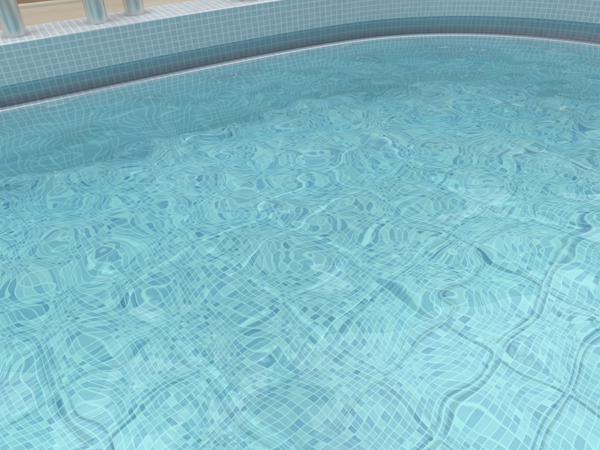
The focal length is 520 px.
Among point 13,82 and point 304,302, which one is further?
point 13,82

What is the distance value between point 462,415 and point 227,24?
272cm

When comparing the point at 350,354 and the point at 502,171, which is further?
the point at 502,171

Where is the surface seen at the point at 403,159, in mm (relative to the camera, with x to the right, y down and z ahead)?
(420, -266, 2112)

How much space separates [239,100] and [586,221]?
5.80 ft

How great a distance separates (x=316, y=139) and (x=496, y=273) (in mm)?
1085

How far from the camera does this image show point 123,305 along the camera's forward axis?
1.47 meters

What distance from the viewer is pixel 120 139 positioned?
2.41m

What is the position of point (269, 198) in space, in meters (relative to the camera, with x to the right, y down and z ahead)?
(-0.11, -0.10, 1.91)

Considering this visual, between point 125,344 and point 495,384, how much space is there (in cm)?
91

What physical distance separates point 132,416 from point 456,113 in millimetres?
1974

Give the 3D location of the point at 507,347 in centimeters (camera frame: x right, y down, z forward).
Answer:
(51, 30, 127)

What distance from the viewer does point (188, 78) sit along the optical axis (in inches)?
122

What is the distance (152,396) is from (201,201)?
0.86 meters

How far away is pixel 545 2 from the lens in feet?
10.7

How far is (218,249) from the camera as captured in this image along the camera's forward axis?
1665 mm

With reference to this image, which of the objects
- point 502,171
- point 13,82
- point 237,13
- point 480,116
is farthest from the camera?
point 237,13

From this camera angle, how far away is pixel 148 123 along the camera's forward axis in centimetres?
256

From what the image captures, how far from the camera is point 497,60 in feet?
10.2

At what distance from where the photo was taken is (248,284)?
152 centimetres

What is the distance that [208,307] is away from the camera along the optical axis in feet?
4.74

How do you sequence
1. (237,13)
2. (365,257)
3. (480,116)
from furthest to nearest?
(237,13) → (480,116) → (365,257)
